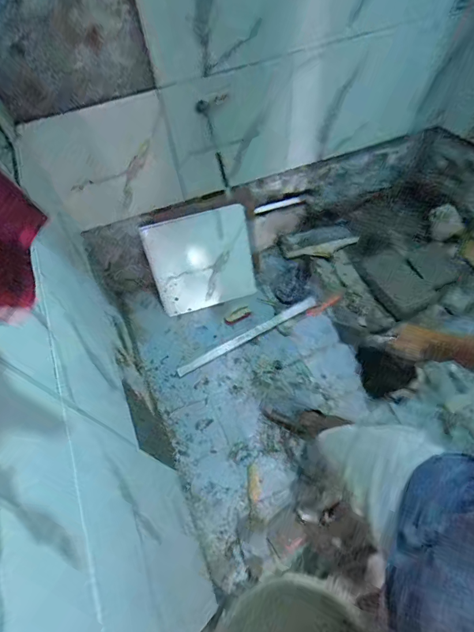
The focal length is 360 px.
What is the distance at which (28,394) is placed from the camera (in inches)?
18.70

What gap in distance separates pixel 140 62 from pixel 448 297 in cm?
151.8

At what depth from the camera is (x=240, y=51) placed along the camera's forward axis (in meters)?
0.980

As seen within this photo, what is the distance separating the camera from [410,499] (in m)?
0.510

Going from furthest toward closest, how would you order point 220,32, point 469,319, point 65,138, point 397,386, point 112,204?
point 469,319
point 397,386
point 112,204
point 65,138
point 220,32

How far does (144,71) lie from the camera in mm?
1024

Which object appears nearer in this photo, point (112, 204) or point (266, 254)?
point (112, 204)

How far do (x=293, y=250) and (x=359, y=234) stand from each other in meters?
0.351

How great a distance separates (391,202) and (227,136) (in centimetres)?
83.1

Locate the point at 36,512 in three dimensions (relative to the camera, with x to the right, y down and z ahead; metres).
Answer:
(-0.209, 0.205, 0.377)

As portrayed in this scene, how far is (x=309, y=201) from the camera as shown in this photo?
161.3 centimetres

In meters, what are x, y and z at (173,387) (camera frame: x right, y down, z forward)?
(-0.244, 0.275, 1.399)

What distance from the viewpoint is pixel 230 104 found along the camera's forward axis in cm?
115.8

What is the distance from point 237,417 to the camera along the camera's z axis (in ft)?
4.429

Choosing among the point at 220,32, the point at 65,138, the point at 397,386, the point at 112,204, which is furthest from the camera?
the point at 397,386

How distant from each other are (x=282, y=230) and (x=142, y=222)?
66.9 centimetres

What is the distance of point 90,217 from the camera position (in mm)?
1266

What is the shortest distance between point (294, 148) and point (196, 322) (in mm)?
792

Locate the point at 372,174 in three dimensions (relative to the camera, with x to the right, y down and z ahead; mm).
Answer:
(567, -593, 1520)

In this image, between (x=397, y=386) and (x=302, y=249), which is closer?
(x=397, y=386)

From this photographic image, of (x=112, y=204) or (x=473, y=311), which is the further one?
(x=473, y=311)

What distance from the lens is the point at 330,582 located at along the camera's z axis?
1.045 meters

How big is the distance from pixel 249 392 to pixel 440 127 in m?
1.142
